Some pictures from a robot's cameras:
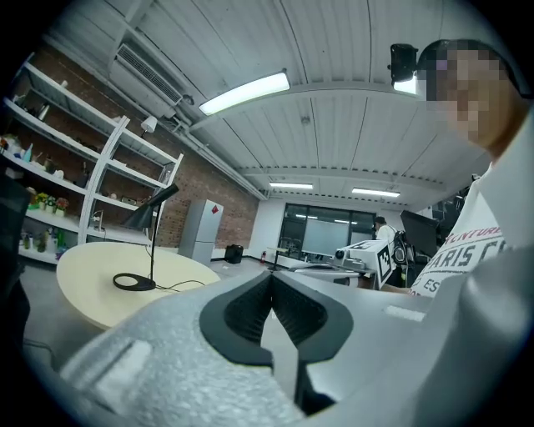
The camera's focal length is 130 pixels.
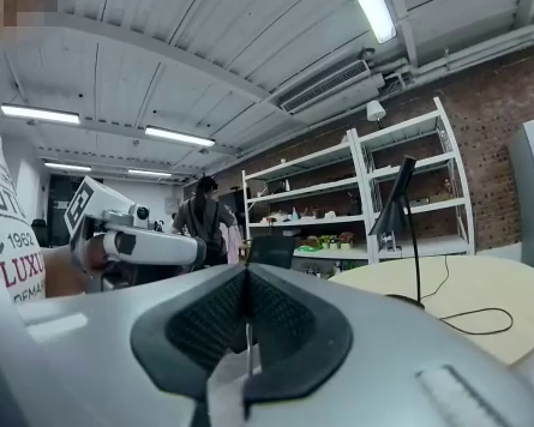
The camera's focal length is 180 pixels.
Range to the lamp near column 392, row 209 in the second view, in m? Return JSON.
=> {"answer_m": 0.54}
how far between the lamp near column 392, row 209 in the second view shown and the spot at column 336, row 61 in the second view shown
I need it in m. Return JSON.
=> {"answer_m": 2.17}
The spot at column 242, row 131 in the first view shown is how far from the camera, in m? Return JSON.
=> {"answer_m": 2.11}
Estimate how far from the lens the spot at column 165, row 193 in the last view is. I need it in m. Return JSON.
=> {"answer_m": 5.47}
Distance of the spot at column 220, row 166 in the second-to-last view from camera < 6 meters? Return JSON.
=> {"answer": true}
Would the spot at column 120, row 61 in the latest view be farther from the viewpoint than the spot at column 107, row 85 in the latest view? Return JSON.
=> {"answer": false}
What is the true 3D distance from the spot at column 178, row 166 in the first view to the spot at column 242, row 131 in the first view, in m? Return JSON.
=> {"answer_m": 1.43}
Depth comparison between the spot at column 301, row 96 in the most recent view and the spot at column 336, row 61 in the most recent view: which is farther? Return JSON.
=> {"answer": "spot at column 301, row 96 in the most recent view"}
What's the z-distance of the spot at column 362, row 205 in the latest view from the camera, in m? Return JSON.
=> {"answer_m": 1.81}
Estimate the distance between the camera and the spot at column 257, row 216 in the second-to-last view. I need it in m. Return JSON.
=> {"answer_m": 5.17}
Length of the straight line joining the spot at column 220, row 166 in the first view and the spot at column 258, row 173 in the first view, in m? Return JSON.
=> {"answer_m": 1.04}
